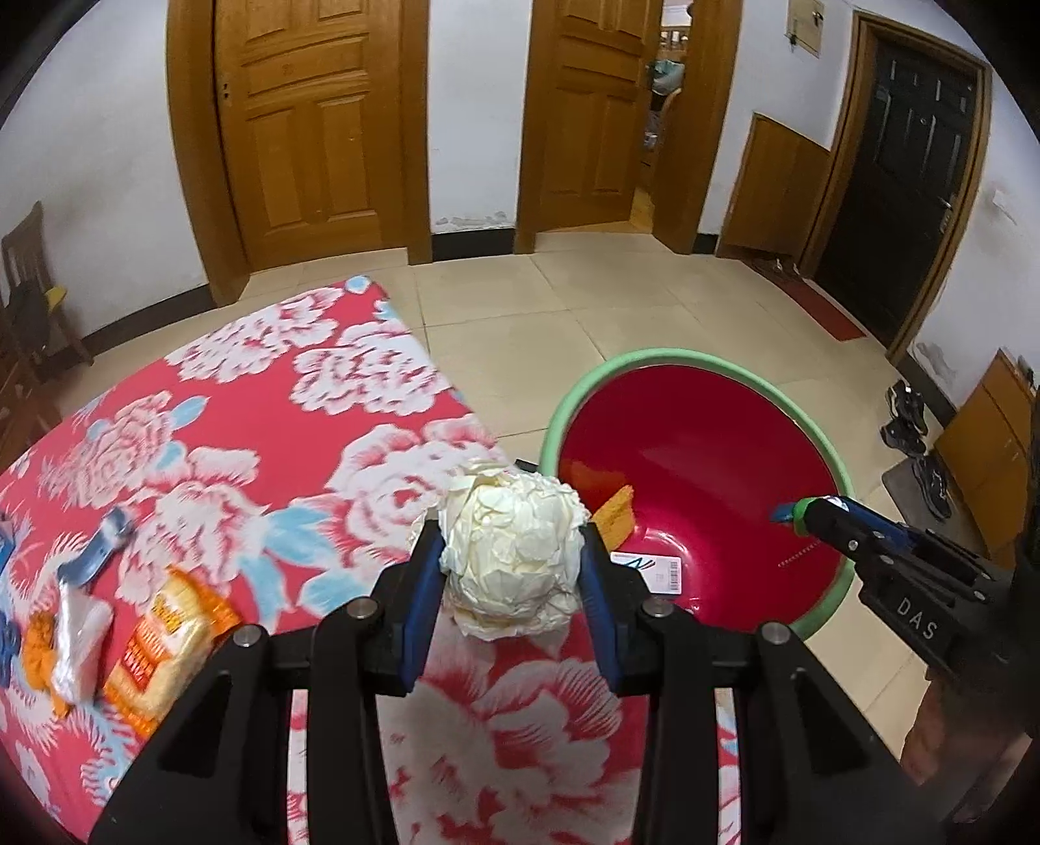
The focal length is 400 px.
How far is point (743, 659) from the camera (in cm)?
6.1
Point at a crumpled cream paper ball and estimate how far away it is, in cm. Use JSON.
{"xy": [511, 553], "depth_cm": 9.3}
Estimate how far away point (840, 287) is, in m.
1.754
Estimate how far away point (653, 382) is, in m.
0.322
